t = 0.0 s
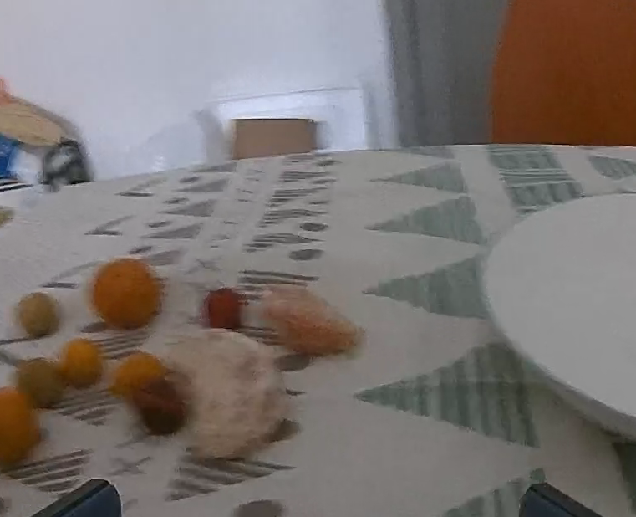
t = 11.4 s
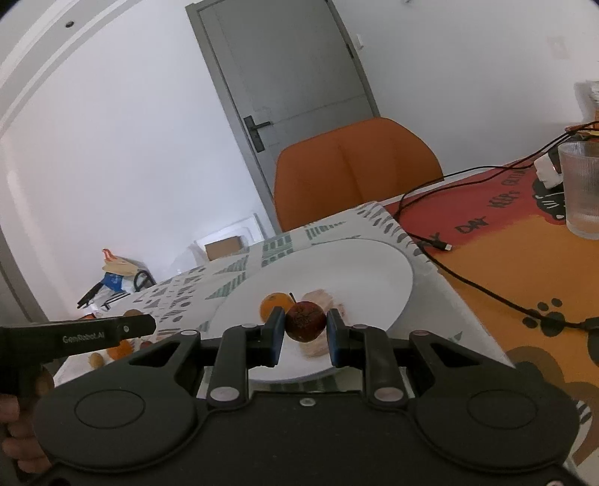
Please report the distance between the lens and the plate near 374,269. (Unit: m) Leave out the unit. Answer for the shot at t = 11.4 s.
0.278
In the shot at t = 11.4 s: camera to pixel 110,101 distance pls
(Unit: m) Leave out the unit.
1.368
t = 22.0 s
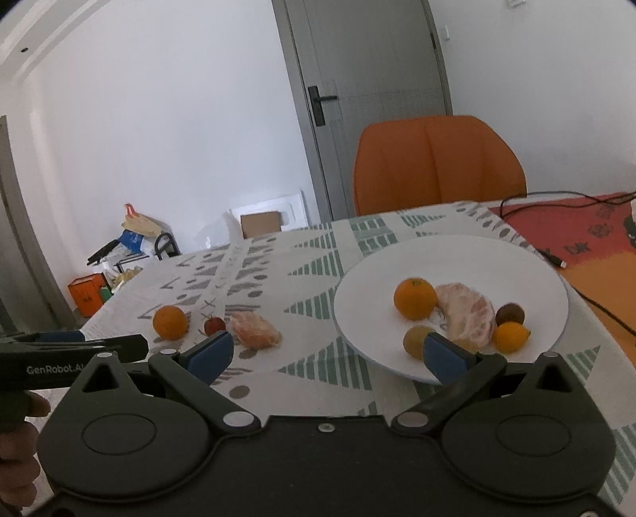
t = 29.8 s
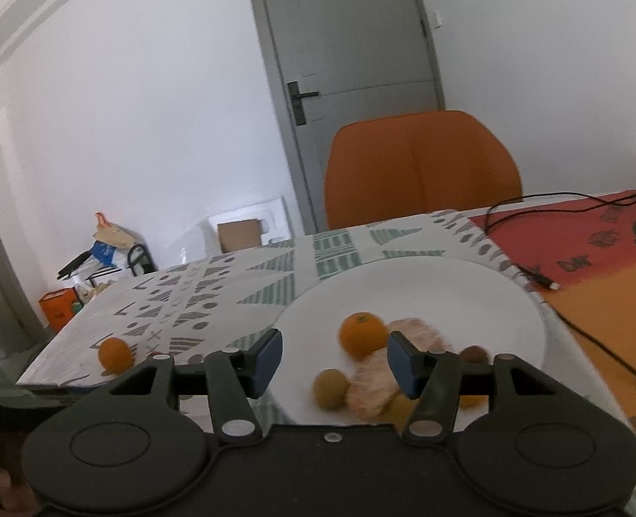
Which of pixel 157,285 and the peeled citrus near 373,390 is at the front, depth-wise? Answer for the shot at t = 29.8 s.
peeled citrus near 373,390
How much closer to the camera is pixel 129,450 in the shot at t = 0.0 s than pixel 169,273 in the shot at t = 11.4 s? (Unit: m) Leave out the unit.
1.459
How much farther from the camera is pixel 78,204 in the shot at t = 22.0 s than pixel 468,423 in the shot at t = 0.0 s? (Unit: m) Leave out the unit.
1.438
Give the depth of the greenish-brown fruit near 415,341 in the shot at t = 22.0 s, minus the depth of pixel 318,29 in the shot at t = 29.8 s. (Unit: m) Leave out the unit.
-1.113
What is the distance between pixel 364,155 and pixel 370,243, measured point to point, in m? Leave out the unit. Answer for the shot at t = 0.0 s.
0.182
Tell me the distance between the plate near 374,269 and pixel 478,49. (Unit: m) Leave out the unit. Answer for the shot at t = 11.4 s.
0.786
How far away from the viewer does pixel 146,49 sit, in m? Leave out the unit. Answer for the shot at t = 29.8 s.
1.319
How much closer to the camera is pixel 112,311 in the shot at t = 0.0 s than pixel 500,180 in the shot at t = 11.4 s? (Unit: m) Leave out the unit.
0.083
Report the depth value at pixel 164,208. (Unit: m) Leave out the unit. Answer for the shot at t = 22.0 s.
1.728
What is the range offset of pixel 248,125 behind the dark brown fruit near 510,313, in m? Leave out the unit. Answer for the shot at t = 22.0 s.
1.325
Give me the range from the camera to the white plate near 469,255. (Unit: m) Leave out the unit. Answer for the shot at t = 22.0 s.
0.290
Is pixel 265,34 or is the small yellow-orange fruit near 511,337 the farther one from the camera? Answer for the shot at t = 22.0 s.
pixel 265,34
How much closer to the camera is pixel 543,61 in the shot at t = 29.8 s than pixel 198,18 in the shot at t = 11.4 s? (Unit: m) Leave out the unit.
0.591
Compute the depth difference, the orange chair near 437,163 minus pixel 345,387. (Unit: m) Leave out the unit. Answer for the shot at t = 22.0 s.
0.518
